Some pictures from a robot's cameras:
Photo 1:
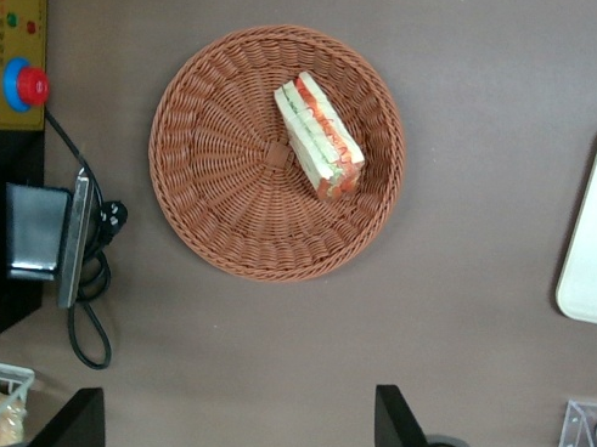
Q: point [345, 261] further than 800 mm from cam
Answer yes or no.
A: no
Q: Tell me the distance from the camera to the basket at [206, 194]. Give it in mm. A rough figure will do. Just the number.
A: 585
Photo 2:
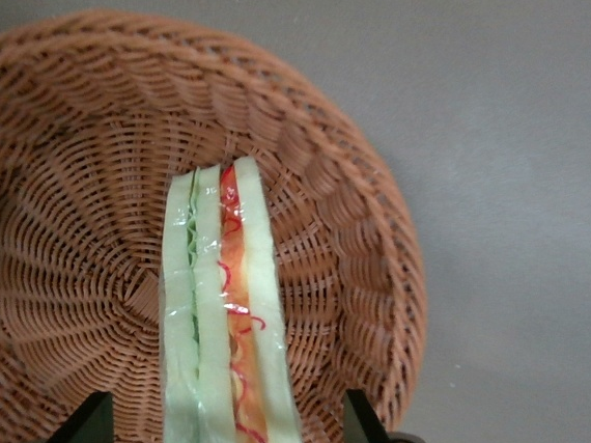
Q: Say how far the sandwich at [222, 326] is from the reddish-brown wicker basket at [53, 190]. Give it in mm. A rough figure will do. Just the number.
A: 142
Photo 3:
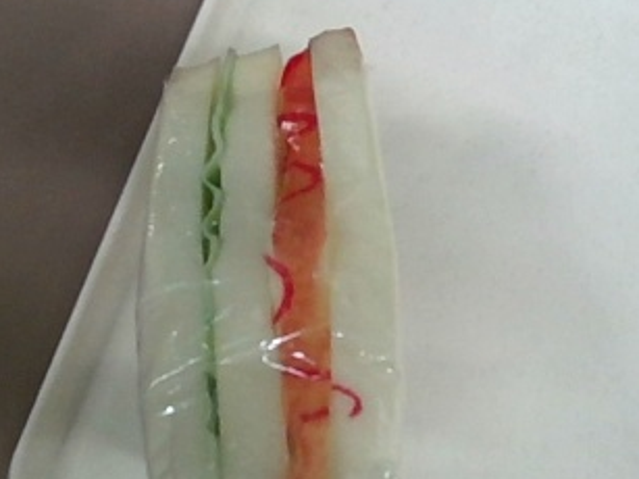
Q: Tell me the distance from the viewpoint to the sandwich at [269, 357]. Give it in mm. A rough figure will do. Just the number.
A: 145
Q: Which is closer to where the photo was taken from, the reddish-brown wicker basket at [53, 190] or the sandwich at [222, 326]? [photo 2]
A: sandwich
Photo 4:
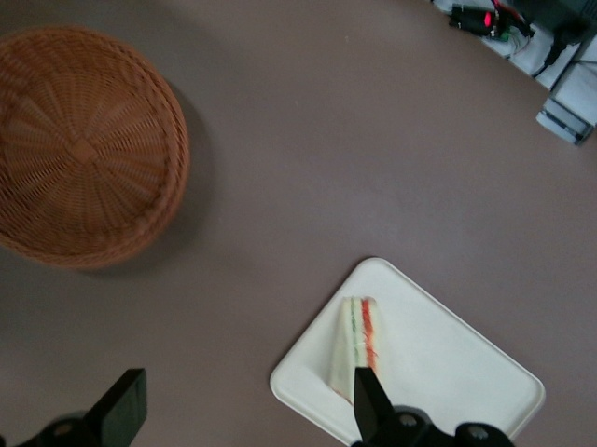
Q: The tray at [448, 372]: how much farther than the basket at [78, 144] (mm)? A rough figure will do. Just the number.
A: 83
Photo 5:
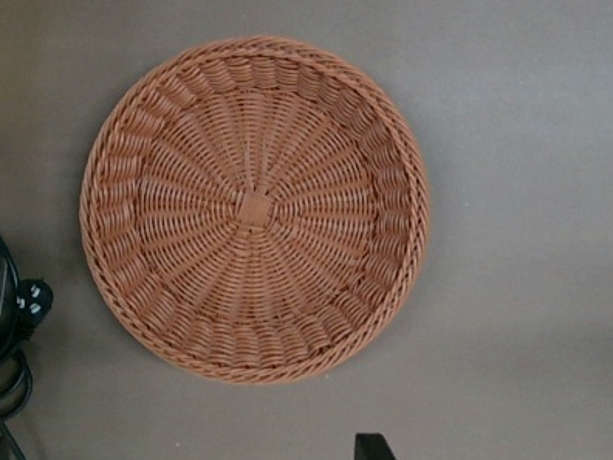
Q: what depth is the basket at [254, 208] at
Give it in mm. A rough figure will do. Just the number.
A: 538
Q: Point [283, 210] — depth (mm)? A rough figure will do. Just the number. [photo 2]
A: 225
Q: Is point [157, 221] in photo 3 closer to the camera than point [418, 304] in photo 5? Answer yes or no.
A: yes
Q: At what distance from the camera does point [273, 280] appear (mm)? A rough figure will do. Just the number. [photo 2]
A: 171
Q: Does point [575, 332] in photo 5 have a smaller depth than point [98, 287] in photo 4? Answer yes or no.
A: no
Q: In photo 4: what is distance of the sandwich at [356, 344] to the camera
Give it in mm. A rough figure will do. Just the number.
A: 542
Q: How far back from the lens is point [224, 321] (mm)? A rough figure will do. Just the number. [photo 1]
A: 630
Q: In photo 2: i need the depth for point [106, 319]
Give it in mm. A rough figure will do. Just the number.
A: 240
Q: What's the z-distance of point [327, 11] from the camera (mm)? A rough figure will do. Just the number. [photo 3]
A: 243
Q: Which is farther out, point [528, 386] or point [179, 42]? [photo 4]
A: point [528, 386]
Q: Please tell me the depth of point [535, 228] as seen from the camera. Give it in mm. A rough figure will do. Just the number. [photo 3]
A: 251
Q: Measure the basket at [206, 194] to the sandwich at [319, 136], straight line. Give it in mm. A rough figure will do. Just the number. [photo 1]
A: 175
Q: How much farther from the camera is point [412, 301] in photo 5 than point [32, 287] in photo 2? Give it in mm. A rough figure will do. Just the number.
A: 338
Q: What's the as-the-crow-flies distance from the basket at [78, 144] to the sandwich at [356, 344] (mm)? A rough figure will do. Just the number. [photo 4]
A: 478
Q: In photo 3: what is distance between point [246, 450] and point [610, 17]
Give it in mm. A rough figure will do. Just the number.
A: 171
